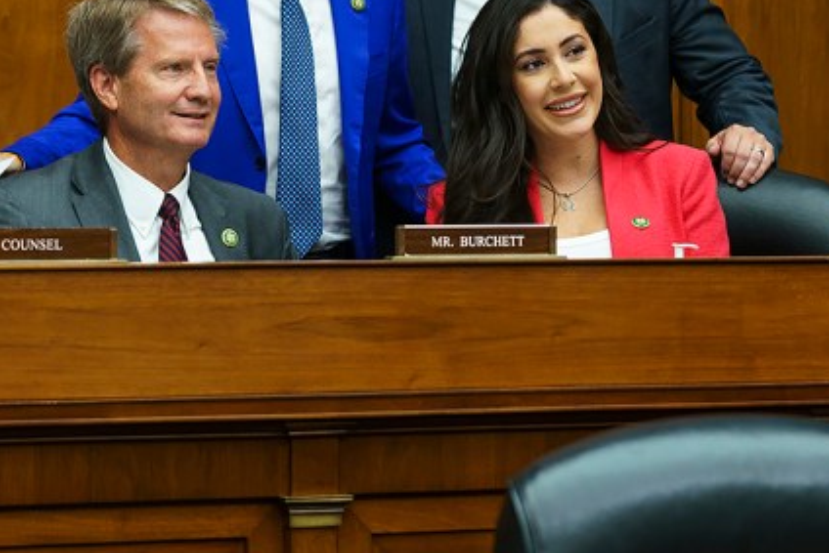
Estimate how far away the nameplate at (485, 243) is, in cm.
313.3
